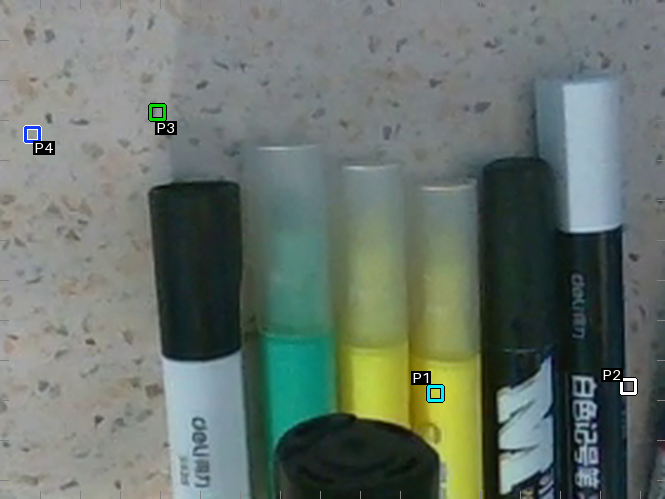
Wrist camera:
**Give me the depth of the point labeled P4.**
0.164m

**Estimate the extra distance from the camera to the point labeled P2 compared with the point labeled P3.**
0.047m

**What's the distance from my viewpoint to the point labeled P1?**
0.186m

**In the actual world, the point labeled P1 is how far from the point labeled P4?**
0.091m

